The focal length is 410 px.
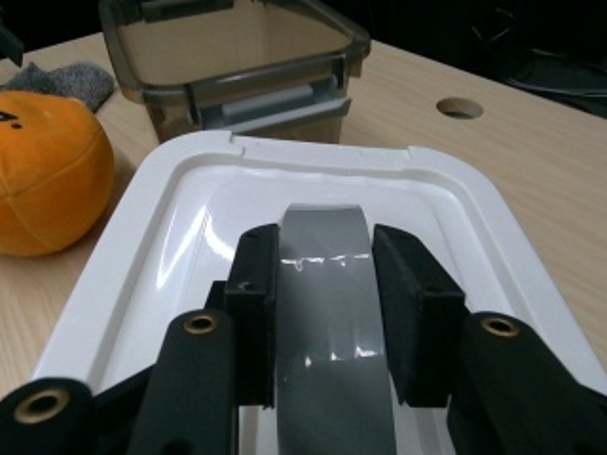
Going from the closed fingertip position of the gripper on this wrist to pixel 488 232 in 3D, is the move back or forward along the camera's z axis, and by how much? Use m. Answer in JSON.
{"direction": "forward", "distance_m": 0.060}

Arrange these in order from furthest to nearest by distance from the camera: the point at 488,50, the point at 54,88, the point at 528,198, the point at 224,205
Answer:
the point at 488,50 > the point at 54,88 > the point at 528,198 > the point at 224,205

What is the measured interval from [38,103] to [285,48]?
0.712 feet

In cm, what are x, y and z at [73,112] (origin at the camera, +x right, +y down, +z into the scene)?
(-17.2, -8.5, 29.7)

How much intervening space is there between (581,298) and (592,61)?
2.338 meters

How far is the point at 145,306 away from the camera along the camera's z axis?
129 millimetres

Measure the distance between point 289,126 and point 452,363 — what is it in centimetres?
19.4

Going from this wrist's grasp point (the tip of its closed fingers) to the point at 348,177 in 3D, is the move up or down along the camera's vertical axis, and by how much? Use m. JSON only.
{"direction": "up", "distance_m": 0.031}

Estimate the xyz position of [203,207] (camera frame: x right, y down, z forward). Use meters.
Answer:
(-0.043, -0.009, 0.176)

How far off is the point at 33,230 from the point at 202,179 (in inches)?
6.00

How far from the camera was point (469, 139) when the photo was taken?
1.364 feet

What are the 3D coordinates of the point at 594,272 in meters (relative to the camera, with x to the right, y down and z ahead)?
(0.200, 0.031, 0.291)

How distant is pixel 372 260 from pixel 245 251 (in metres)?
0.028

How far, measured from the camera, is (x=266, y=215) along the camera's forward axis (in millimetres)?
177

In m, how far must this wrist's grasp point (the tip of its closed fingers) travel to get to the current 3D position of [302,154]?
0.099

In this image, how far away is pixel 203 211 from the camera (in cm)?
17.5

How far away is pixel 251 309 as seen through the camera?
0.234 feet

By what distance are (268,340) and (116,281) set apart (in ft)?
0.235

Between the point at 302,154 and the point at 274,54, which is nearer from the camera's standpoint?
the point at 302,154

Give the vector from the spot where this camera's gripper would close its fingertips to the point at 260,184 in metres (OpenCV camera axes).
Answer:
(-0.023, -0.026, 0.078)

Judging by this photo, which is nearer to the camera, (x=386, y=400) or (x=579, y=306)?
(x=386, y=400)

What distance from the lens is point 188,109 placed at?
230 mm

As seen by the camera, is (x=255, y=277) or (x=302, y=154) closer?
(x=255, y=277)

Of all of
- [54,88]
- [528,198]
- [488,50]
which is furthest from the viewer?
[488,50]

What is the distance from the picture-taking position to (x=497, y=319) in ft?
0.234

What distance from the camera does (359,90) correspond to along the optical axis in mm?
496

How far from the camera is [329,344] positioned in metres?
0.083
